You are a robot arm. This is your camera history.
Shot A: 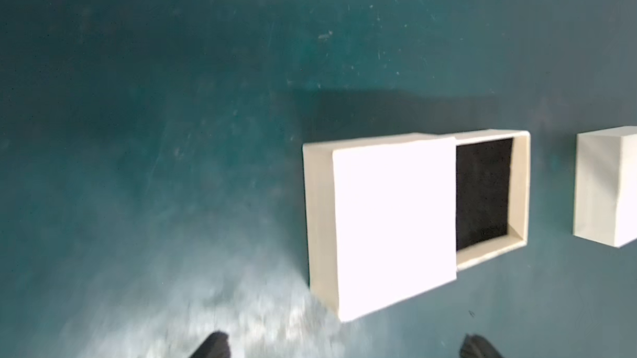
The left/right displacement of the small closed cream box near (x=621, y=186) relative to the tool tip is 23.1 centimeters right.
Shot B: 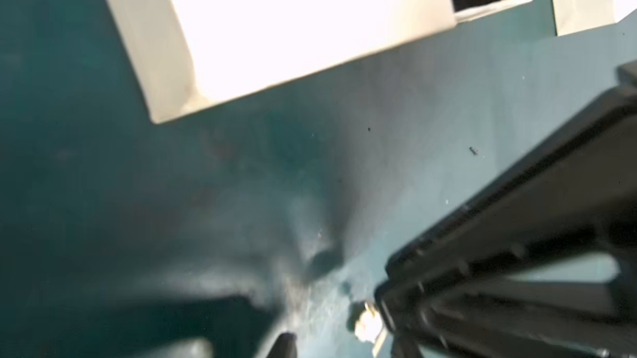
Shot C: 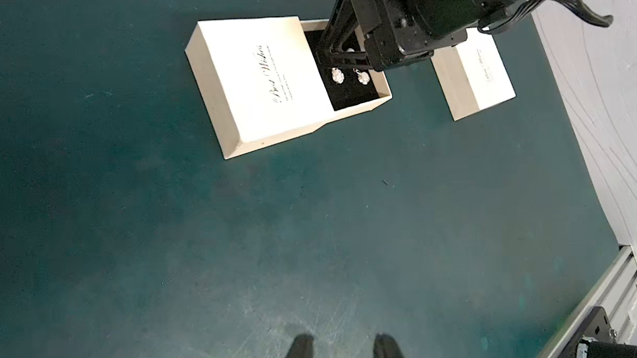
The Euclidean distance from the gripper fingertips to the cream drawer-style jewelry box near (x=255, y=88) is 17.2 centimeters.
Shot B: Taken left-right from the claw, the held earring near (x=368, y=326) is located 0.7 centimeters right.
